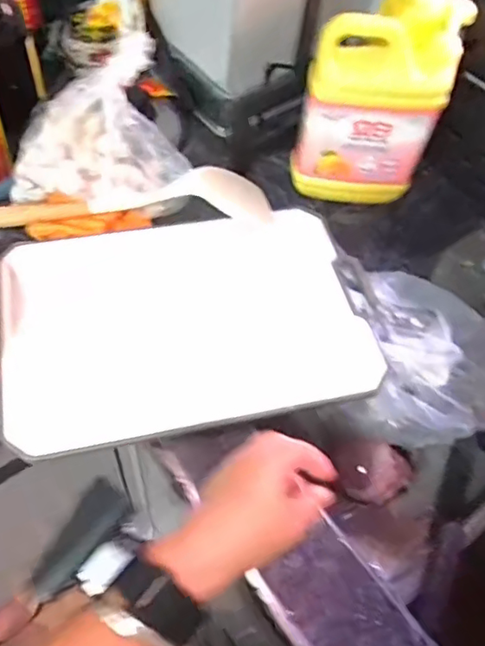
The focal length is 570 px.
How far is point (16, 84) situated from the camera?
656 mm

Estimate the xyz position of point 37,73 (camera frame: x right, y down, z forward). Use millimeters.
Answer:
(-250, -305, 686)

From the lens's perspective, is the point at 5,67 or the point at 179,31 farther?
the point at 179,31

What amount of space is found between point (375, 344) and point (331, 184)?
192 millimetres

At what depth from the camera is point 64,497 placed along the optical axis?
45.38 inches

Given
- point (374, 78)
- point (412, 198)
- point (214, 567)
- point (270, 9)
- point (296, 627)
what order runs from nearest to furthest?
point (214, 567) → point (296, 627) → point (374, 78) → point (270, 9) → point (412, 198)

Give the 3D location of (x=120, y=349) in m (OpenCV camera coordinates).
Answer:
(-0.135, 0.029, 0.628)

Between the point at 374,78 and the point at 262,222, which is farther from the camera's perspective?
the point at 262,222

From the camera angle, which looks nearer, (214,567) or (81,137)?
(214,567)

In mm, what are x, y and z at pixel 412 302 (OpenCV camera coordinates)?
(190, -23, 652)

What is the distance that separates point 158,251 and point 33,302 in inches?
6.09

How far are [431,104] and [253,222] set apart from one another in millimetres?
224

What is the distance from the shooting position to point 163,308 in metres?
0.657

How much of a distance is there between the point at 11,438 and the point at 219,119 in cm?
46.4

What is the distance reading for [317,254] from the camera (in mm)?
653

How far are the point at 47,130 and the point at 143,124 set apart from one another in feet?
0.341

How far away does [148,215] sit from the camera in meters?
0.654

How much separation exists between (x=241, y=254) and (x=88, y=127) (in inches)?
8.73

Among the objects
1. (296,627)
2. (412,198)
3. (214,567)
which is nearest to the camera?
(214,567)

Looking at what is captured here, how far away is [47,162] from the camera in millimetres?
616

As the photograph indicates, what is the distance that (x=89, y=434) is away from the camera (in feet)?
1.803

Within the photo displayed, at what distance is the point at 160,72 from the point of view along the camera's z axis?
0.760 m

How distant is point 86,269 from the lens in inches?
25.25
